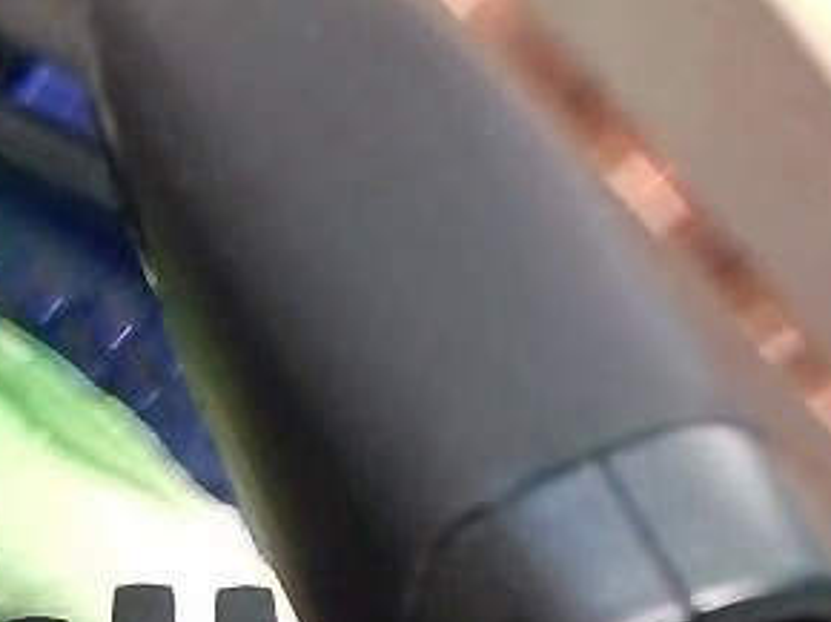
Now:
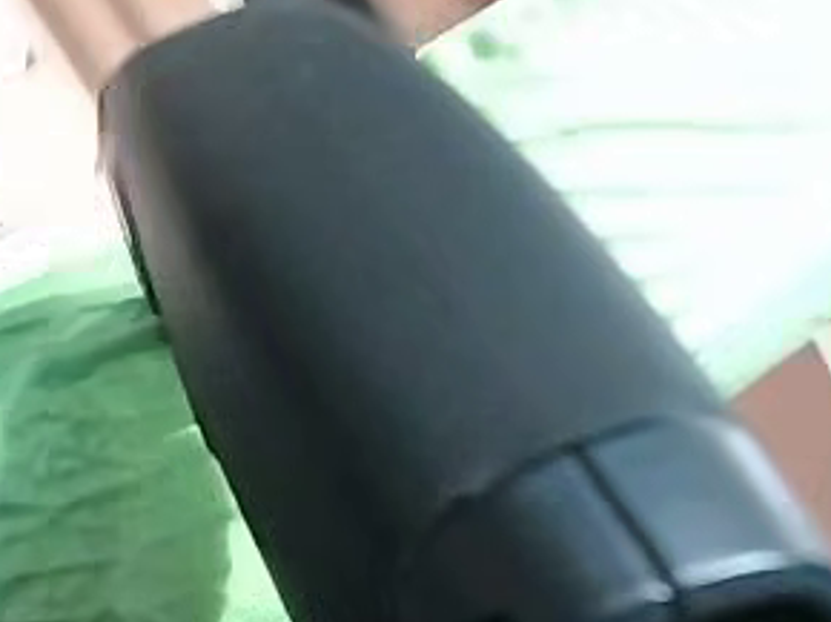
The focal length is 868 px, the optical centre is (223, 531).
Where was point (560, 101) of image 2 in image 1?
out of view
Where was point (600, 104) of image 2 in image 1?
out of view
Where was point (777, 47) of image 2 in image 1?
out of view
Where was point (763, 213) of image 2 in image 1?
out of view
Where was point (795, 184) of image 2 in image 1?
out of view
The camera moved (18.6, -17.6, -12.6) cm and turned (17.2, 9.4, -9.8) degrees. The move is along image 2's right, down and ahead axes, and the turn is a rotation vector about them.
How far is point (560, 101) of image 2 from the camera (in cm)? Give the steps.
In image 1: out of view, so can't triangulate
Depth ≈ 10.9 cm
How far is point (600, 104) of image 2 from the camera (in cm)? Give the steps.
In image 1: out of view, so can't triangulate
Depth ≈ 11.0 cm
